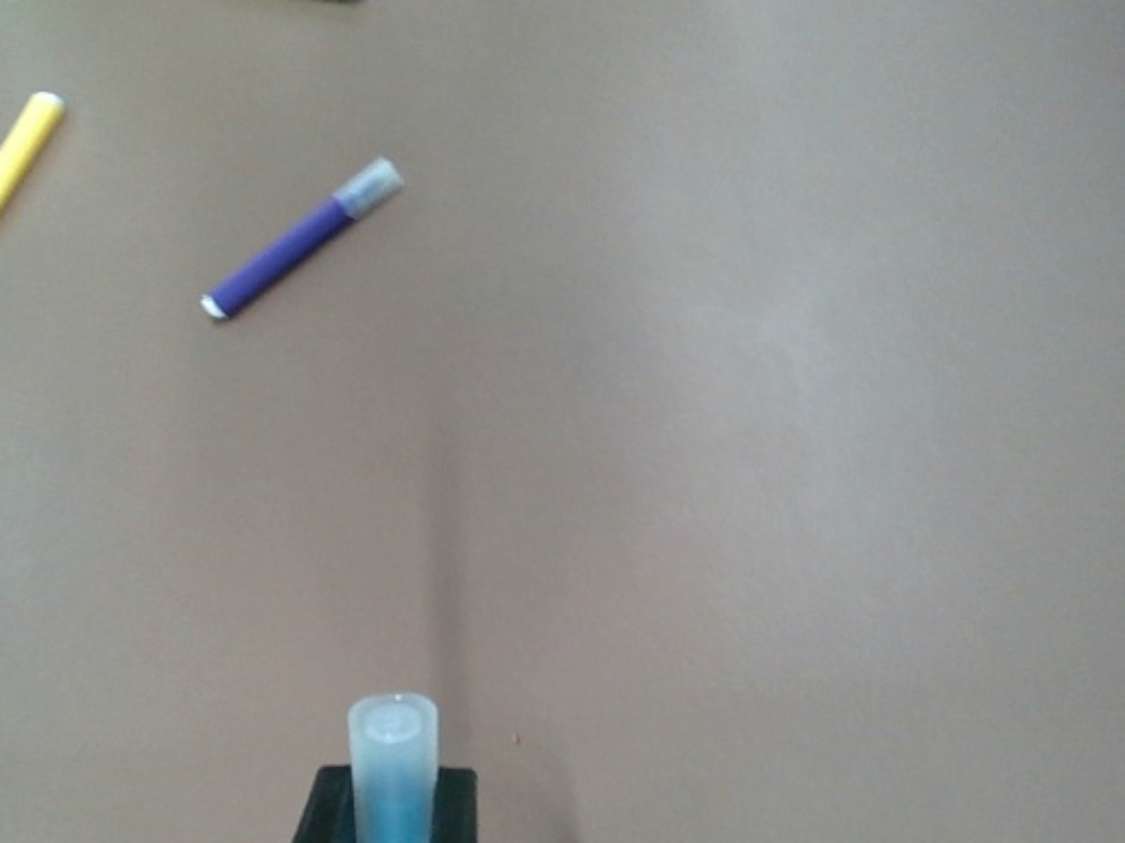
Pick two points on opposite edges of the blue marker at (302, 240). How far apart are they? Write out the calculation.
Physical size ~ 13.2 cm
Edges: (210, 313), (394, 169)
Apparent size = sqrt((394 - 210)**2 + (313 - 169)**2) = 234 px
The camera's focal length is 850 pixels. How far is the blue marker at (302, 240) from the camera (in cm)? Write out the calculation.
Distance = focal length * physical size / apparent size = 850 * 13.2 / 234 = 47.9 cm
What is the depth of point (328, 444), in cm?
44.5
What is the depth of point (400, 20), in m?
0.507
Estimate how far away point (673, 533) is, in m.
0.375
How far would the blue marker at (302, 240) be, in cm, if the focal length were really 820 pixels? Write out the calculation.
Distance = focal length * physical size / apparent size = 820 * 13.2 / 234 = 46.3 cm
